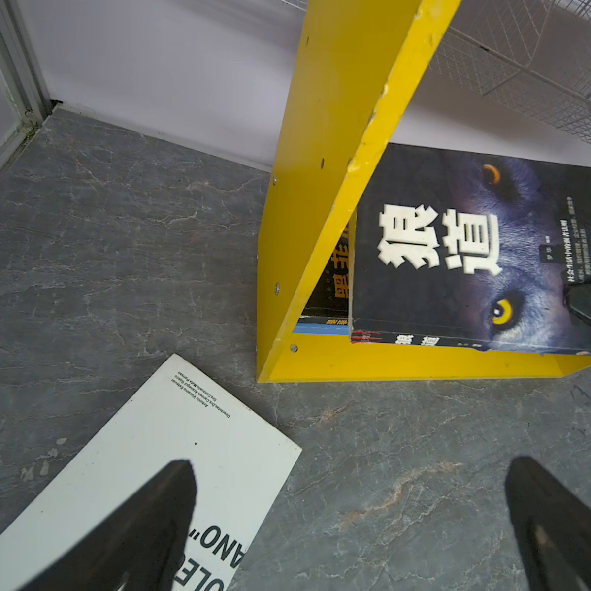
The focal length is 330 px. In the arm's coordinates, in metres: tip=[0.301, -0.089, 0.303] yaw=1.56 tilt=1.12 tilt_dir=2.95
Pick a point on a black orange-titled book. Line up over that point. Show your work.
Black orange-titled book: pixel (334, 276)
Where the gripper would land: (237, 523)
Gap right in the image: about 0.039 m
Gap up in the image: about 0.165 m
Image right, in the arm's axes = (cos(yaw), sin(yaw)) = (cos(1.56), sin(1.56)) = (0.011, 1.000)
Image up, in the arm's axes = (-sin(yaw), cos(yaw)) = (-1.000, 0.011)
Move = gap right * image right + gap up * image up = 0.039 * (0.011, 1.000) + 0.165 * (-1.000, 0.011) = (-0.165, 0.041) m
Target = tip + move = (0.301, -0.089) + (-0.165, 0.041) = (0.136, -0.048) m
Distance to move = sqrt((-0.165)^2 + 0.041^2) = 0.170 m
Already lined up (within 0.02 m)? 0.170 >= 0.02, so no
